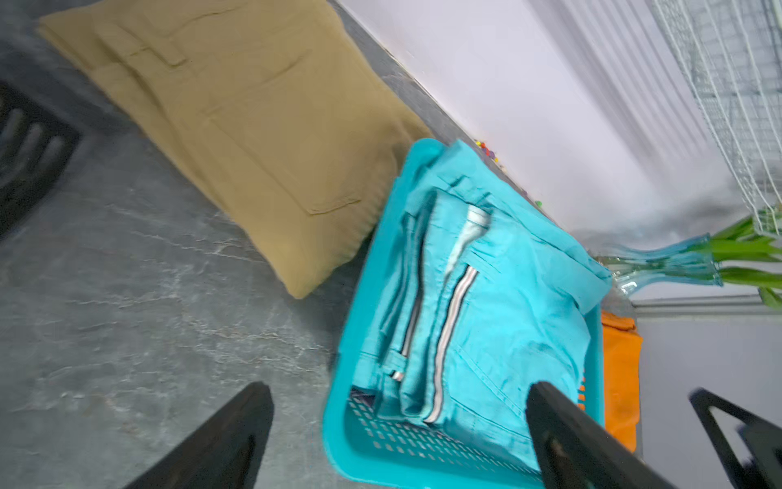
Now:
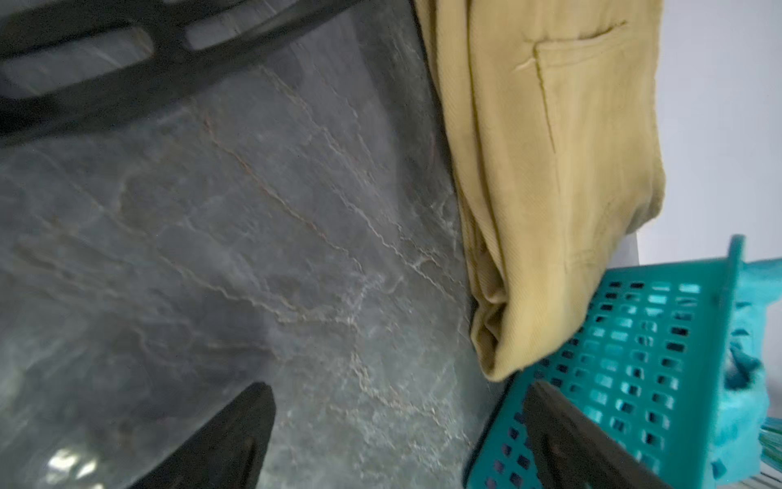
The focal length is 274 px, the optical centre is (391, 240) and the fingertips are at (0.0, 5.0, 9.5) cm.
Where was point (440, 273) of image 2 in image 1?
[242, 250]
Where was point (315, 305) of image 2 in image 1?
[142, 294]
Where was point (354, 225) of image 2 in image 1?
[153, 245]
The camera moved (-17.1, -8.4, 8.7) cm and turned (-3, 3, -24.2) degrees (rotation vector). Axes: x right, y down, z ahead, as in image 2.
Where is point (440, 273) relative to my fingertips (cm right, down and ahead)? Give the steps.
Same point in image 1: (242, 250)
Lens distortion: small
Corrected for the turn = (242, 250) rotated by (3, -3, 24.2) degrees = (235, 169)
Parallax in x = 235 - 440 = -205 px
Pixels from centre = 235 - 391 = -156 px
Depth = (focal length · move right - pixels from centre · move ahead) / parallax = (274 · (-17.1) - (-156) · 8.7) / (-205) = (-4685.4 - (-1357.2)) / (-205) = -3328.2 / (-205) = 16.2 cm
Right of the camera ≈ 2.9 cm
Down from the camera ≈ 1.8 cm
Offset = (right, down, depth) - fingertips = (2.9, 1.8, 16.2) - (0.0, 5.0, 9.5) = (2.9, -3.2, 6.7) cm
If I closed now, would that point be between the fingertips? no
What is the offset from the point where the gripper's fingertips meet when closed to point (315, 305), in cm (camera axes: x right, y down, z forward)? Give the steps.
Same point in image 1: (142, 294)
Lens distortion: small
Corrected for the turn = (142, 294) rotated by (3, -3, 24.2) degrees = (117, 167)
Parallax in x = 117 - 315 = -198 px
Pixels from centre = 117 - 391 = -274 px
Depth = (focal length · move right - pixels from centre · move ahead) / parallax = (274 · (-17.1) - (-274) · 8.7) / (-198) = (-4685.4 - (-2383.8)) / (-198) = -2301.6 / (-198) = 11.6 cm
Right of the camera ≈ -3.3 cm
Down from the camera ≈ 2.6 cm
Offset = (right, down, depth) - fingertips = (-3.3, 2.6, 11.6) - (0.0, 5.0, 9.5) = (-3.3, -2.4, 2.1) cm
If I closed now, would that point be between the fingertips? no
